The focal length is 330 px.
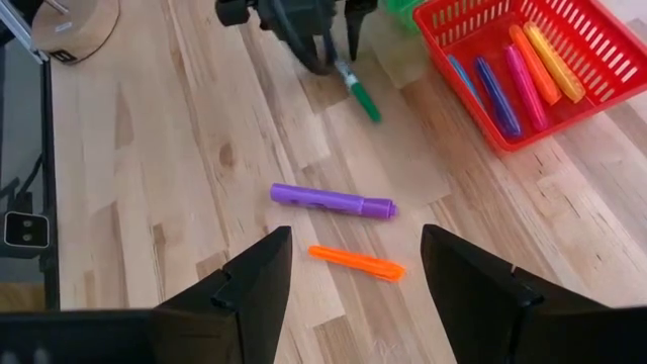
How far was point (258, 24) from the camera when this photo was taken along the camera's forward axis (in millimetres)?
416

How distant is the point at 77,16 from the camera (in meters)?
0.489

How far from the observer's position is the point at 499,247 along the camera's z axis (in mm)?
262

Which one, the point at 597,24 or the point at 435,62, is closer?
the point at 597,24

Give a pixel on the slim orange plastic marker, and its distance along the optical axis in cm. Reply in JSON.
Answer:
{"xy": [356, 264], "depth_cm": 28.3}

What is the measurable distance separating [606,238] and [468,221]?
0.315 ft

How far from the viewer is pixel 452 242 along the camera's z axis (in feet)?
0.295

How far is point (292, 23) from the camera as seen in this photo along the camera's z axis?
9.69 inches

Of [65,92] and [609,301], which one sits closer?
[609,301]

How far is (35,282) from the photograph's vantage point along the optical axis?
1.302ft

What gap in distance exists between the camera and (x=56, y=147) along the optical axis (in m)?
0.463

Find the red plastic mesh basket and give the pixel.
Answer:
(596, 75)

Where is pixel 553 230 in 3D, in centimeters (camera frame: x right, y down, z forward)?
(17.5, 3.8, 25.5)

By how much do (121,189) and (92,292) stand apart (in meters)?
0.121

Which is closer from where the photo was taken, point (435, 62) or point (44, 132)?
point (435, 62)

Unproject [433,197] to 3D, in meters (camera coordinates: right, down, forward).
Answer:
(0.091, 0.014, 0.289)

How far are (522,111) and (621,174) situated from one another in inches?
3.40

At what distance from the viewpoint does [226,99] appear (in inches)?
15.48

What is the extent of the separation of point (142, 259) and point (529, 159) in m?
0.400

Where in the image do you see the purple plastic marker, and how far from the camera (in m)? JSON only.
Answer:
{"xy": [332, 202], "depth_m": 0.299}
